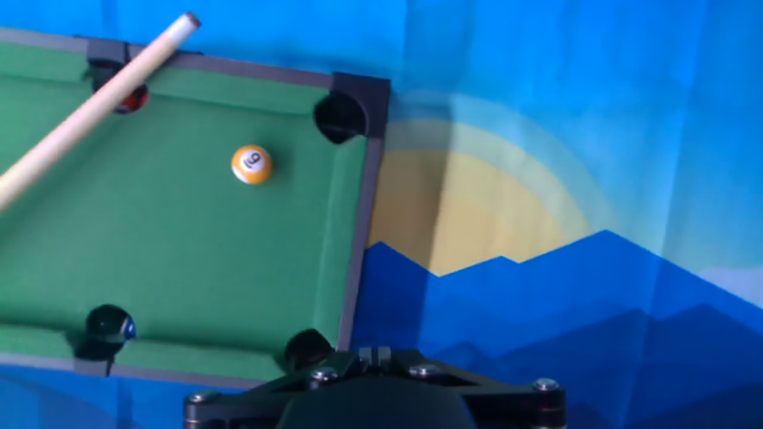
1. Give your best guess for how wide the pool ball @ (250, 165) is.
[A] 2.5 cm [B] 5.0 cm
[A]
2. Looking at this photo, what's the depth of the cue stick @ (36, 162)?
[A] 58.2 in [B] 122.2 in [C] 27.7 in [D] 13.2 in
[D]
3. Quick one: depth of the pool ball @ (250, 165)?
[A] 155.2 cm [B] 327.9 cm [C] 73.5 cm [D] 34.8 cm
[D]
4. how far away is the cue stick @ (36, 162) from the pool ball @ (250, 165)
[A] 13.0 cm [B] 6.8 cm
[A]
